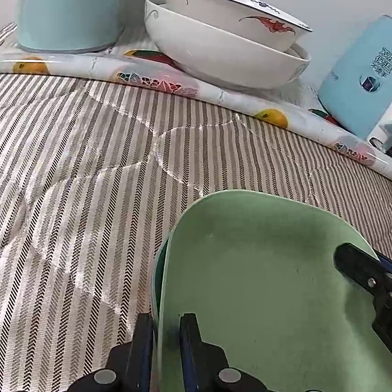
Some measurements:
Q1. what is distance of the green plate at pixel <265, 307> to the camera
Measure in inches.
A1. 6.0

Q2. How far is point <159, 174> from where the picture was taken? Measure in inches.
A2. 8.0

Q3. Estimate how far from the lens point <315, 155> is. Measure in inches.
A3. 11.7

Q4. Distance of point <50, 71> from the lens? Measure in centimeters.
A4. 22.9

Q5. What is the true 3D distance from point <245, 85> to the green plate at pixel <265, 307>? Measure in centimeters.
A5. 21.6

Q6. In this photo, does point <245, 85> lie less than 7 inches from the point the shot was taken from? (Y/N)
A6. N

